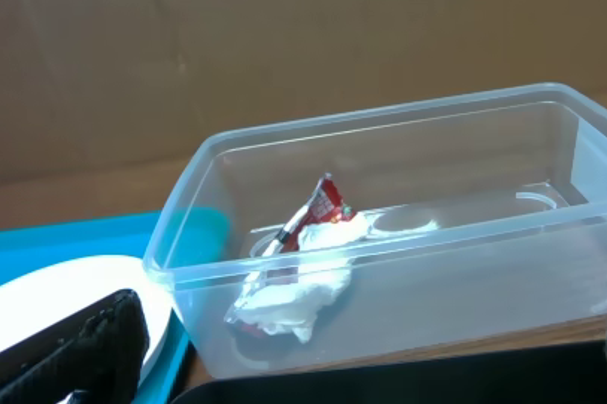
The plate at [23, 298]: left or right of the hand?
Left.
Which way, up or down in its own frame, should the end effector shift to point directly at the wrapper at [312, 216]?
Down.
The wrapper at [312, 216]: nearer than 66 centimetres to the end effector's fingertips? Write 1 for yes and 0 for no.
1
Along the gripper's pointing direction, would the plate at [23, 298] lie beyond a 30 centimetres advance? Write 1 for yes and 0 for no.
0
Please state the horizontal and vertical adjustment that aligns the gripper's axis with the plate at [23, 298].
Left 27.4 centimetres and down 19.6 centimetres.
